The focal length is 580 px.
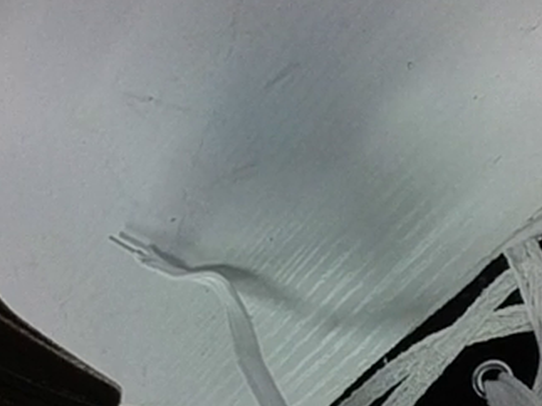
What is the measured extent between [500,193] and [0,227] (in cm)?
27.3

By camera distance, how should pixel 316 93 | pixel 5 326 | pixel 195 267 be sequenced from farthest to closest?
pixel 195 267, pixel 316 93, pixel 5 326

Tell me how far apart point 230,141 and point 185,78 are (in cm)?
3.9

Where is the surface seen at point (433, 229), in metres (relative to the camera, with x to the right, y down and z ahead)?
(0.049, 0.008, 0.169)

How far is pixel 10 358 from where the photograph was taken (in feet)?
0.300

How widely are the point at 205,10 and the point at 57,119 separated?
0.345 feet

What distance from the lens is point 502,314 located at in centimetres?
11.2

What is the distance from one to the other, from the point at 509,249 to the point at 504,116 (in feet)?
0.175

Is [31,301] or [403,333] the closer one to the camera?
[403,333]

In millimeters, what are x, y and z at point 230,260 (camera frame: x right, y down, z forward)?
(-15, 21, 213)

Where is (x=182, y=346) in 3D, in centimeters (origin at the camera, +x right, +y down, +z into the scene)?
(-3.6, 5.6, 22.4)

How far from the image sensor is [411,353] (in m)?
0.122

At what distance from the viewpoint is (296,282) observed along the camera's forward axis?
0.196m

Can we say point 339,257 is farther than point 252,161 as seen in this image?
No

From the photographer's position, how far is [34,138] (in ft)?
0.975

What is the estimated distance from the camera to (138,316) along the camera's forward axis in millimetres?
240

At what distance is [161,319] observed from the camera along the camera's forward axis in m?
0.232

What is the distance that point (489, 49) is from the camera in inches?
6.42

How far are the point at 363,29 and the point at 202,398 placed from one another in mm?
150

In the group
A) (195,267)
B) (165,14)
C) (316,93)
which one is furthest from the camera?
(165,14)

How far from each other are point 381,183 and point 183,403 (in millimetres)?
120

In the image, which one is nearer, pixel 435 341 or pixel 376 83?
pixel 435 341

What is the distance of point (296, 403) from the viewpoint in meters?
0.193
